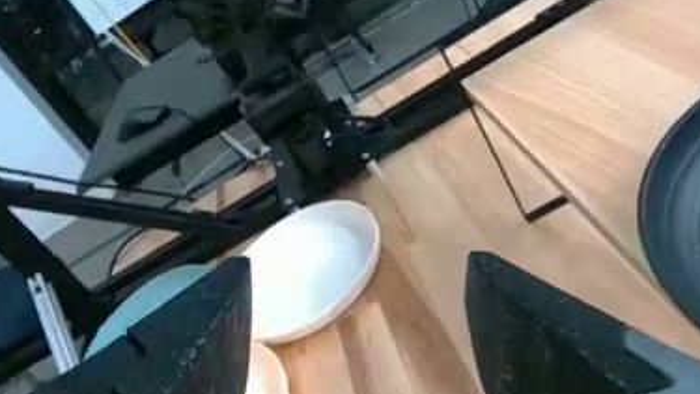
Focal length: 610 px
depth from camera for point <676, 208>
Roughly 24 cm.
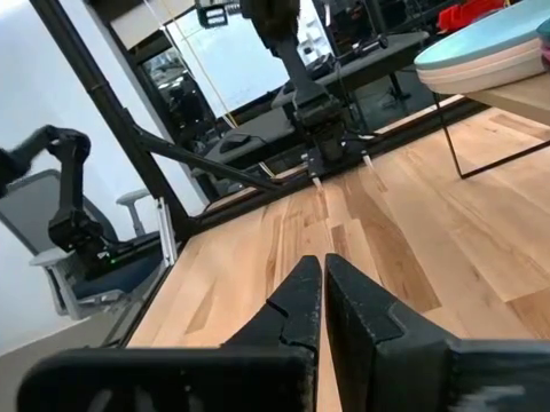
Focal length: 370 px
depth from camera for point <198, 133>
Roughly 373 cm.
